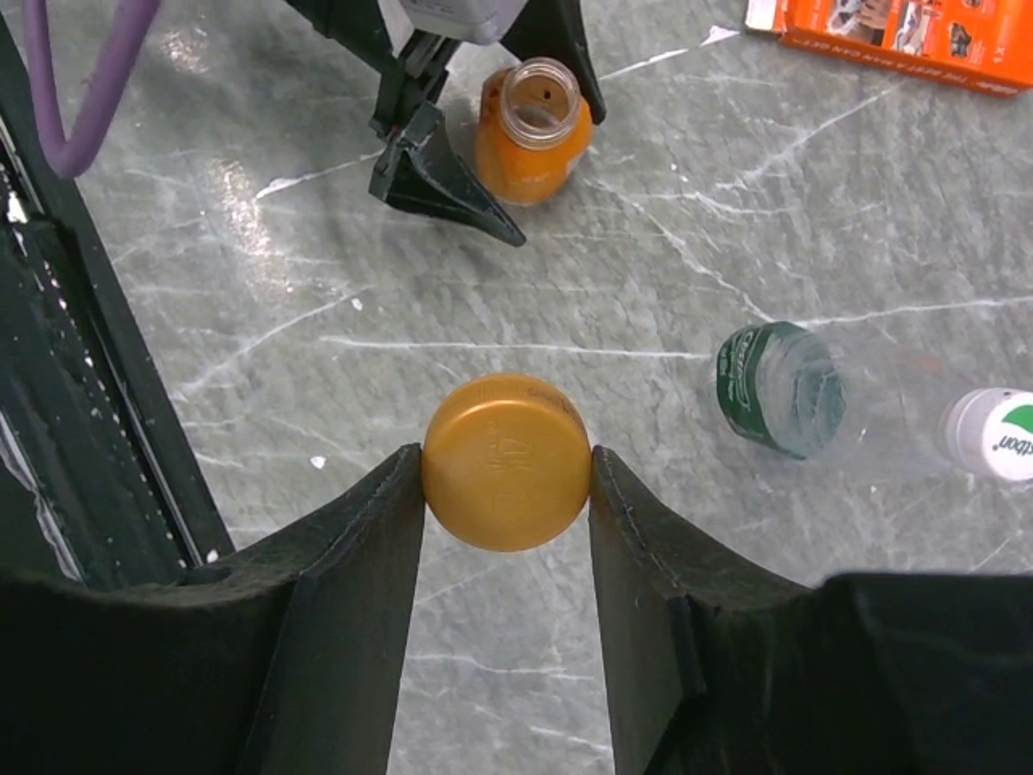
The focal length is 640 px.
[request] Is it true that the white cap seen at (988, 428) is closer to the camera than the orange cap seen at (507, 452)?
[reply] no
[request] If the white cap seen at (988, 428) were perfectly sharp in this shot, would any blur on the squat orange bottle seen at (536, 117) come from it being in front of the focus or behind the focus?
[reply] behind the focus
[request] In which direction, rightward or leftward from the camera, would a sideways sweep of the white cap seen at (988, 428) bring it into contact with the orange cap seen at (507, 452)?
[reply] leftward
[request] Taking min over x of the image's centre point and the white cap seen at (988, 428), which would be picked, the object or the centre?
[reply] the centre
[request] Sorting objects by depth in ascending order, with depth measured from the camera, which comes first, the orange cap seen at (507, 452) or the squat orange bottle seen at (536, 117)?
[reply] the orange cap
